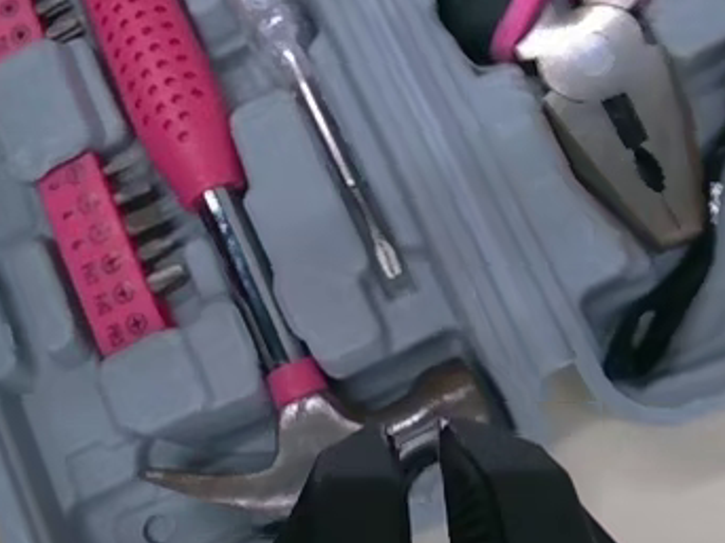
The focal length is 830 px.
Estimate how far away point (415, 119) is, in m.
0.179
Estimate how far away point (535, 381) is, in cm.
16.7
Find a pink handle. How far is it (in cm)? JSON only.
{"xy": [155, 55], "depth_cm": 19.0}
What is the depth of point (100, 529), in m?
0.190
